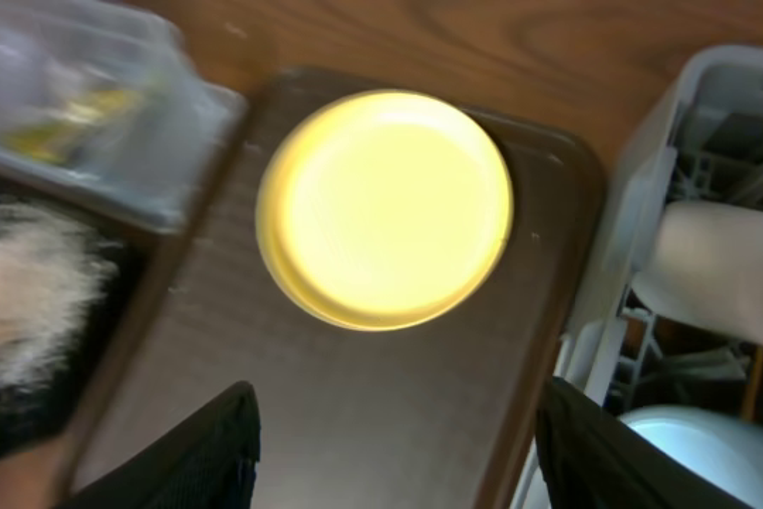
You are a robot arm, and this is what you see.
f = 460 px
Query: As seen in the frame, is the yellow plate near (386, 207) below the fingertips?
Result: no
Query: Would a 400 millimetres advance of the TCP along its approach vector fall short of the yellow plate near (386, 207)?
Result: no
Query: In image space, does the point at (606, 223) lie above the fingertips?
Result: yes
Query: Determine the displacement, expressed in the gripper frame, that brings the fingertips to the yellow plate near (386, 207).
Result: left by 5 millimetres, down by 44 millimetres, forward by 265 millimetres
